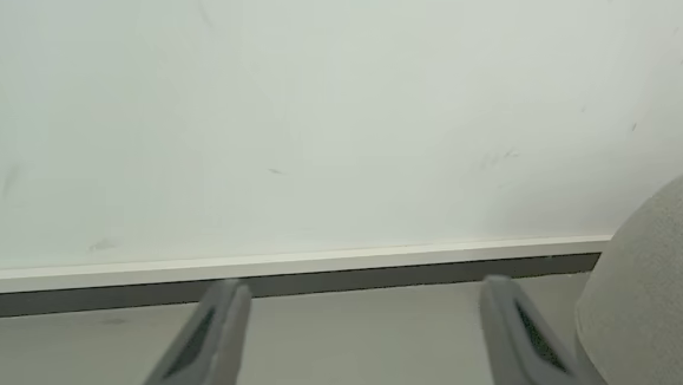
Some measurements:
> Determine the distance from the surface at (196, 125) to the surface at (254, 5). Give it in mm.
143 mm
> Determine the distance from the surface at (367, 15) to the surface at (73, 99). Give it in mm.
312 mm
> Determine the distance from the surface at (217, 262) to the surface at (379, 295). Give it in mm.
237 mm
